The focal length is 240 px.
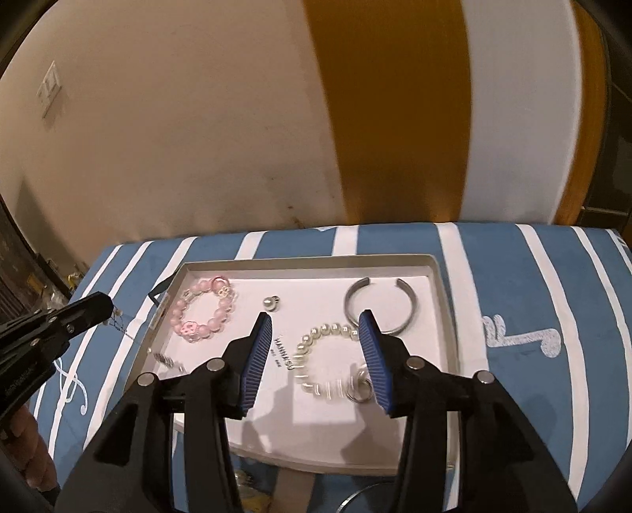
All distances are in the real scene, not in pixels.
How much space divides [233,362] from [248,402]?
17 millimetres

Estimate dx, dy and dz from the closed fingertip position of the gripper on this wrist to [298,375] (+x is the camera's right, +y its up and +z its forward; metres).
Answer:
(-0.016, -0.065, 0.062)

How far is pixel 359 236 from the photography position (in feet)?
0.99

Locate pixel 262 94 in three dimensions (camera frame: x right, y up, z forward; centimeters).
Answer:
(-6.4, 19.4, 24.0)

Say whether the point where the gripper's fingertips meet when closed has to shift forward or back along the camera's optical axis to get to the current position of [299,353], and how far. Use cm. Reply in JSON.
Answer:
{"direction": "forward", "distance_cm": 7.7}

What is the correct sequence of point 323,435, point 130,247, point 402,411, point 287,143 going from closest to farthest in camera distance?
point 402,411
point 323,435
point 287,143
point 130,247

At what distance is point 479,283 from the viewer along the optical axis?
21.4 cm

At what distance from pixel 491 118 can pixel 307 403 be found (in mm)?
353

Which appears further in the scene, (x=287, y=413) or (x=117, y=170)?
(x=117, y=170)

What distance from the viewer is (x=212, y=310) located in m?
0.26

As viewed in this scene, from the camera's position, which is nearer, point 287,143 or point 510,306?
point 510,306

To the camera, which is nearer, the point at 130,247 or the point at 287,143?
the point at 287,143

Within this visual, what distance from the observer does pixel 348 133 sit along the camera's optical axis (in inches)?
9.77

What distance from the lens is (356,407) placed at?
0.535ft

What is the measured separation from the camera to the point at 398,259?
232 millimetres

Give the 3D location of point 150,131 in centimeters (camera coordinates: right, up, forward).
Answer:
(-26.1, 19.9, 28.3)

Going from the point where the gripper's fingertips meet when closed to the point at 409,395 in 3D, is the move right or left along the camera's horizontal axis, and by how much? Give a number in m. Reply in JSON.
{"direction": "right", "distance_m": 0.029}

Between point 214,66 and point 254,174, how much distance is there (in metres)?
0.17

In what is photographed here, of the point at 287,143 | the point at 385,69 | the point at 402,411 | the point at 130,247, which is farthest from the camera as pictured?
the point at 130,247

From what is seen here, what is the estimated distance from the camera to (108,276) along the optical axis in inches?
14.50

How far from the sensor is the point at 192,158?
31.7cm

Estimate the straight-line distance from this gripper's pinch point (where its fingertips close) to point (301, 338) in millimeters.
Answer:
96

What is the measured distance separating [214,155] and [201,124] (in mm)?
51

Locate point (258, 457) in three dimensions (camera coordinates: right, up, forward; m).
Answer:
(-0.042, -0.148, 0.131)

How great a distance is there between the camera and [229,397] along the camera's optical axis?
2.57 inches

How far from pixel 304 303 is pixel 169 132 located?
0.32 metres

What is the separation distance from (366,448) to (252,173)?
348 millimetres
